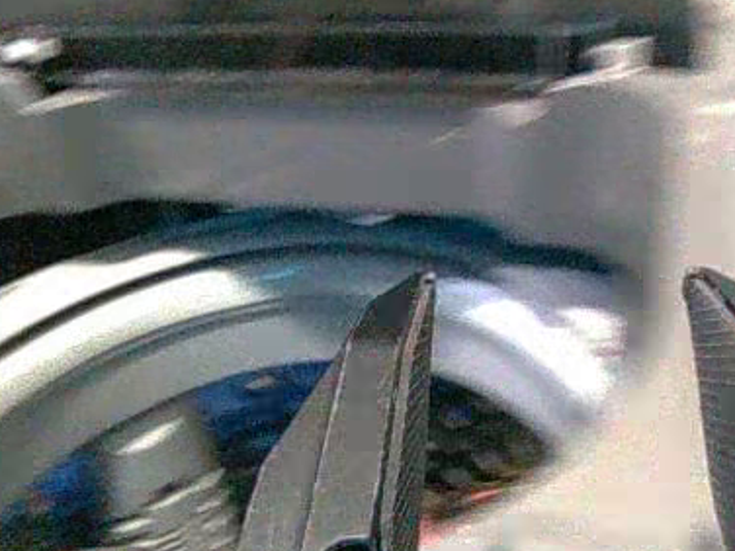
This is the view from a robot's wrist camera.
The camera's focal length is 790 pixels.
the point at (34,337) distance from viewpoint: 50.4 cm.
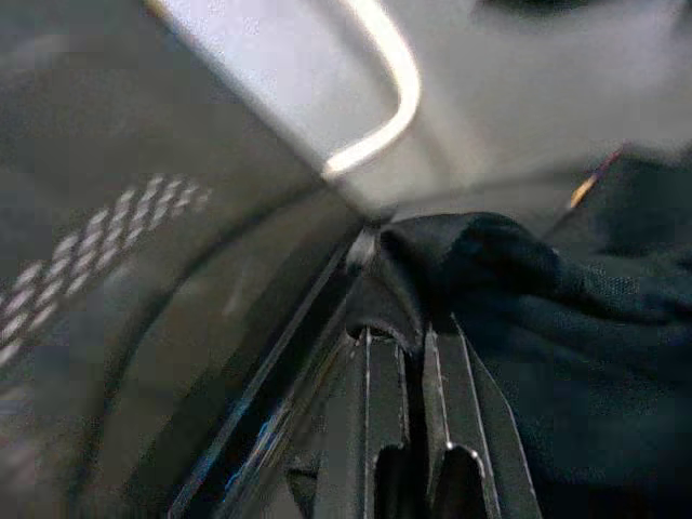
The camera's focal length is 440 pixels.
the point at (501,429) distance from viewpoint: 6.5 cm.
